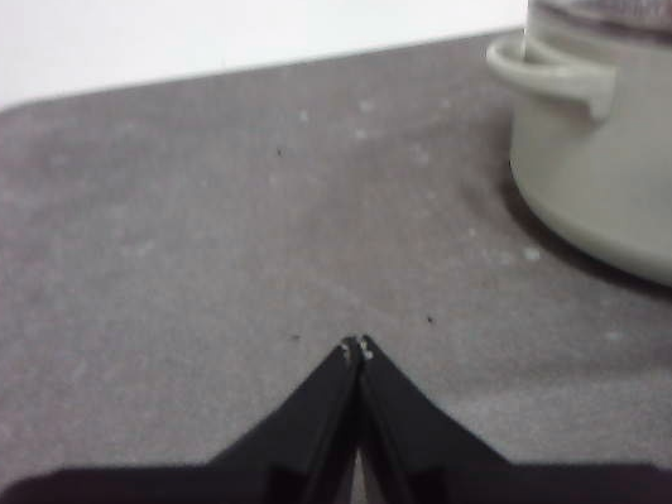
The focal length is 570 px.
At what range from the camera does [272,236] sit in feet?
1.299

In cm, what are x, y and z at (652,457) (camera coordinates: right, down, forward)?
(12.7, 8.2, 22.8)

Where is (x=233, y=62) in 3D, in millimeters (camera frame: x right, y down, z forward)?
(-132, -244, 738)

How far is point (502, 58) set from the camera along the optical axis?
28.6cm

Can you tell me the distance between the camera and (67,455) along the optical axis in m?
0.267

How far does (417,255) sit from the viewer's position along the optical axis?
1.178 feet

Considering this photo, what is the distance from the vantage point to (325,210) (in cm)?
41.7

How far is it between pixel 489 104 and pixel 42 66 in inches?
20.82

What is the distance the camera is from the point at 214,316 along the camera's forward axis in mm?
334

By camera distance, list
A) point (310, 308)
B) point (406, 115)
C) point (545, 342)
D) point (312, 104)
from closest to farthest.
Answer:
point (545, 342), point (310, 308), point (406, 115), point (312, 104)

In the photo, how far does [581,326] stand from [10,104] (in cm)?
71.6

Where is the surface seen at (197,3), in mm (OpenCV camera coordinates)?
(-166, -300, 693)

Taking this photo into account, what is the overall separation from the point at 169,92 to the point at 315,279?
0.436m

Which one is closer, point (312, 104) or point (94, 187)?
point (94, 187)

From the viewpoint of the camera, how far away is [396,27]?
0.754 m

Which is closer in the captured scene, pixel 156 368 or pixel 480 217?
pixel 156 368

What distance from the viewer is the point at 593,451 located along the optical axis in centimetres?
23.4

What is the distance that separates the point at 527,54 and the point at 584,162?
0.070m

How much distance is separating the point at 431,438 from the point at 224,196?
38.8 cm

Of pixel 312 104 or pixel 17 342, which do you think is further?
pixel 312 104

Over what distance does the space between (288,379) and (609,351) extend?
0.515 feet

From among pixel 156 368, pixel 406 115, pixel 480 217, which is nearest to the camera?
pixel 156 368

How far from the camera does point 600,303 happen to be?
303 millimetres
